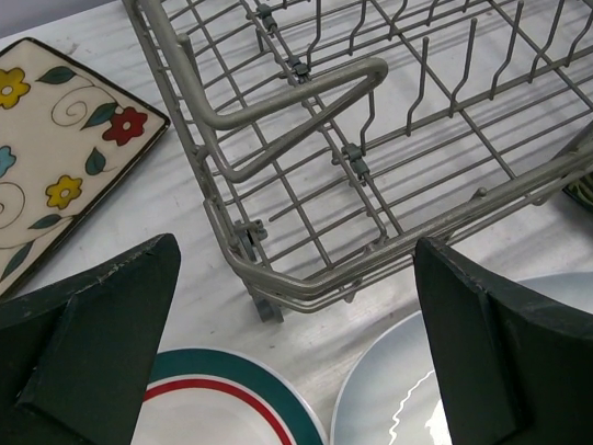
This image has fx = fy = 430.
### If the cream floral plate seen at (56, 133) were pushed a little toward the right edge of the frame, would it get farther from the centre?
no

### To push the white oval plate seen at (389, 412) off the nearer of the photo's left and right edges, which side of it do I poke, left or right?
left

